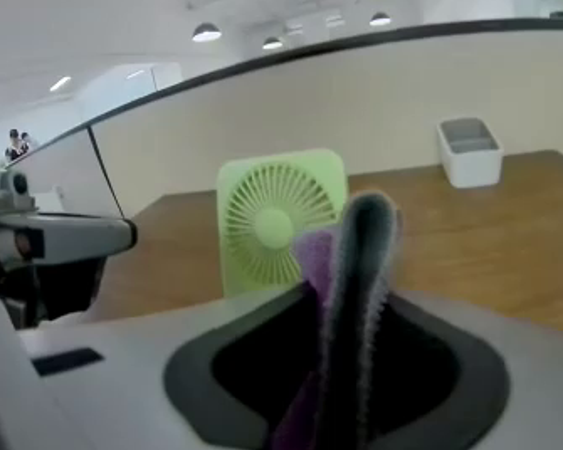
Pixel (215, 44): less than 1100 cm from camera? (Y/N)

Y

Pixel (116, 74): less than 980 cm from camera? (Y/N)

Y

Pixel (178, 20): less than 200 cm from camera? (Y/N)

N

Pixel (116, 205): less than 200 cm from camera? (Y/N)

Y

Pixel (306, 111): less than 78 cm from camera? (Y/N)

Y

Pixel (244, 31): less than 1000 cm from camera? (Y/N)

Y

